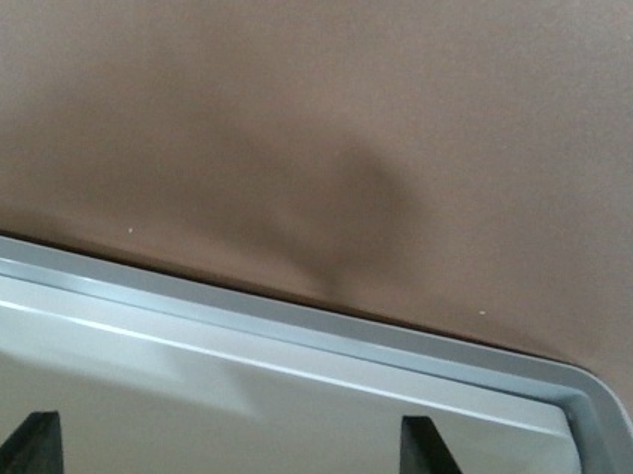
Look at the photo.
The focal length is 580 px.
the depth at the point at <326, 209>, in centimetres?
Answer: approximately 18.3 cm
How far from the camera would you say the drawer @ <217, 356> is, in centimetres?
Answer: approximately 18.5 cm
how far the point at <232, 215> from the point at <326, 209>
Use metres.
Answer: approximately 0.031 m
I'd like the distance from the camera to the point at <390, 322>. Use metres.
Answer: approximately 0.209 m
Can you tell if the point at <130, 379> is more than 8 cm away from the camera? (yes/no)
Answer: yes
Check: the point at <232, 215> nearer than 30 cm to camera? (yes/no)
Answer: yes
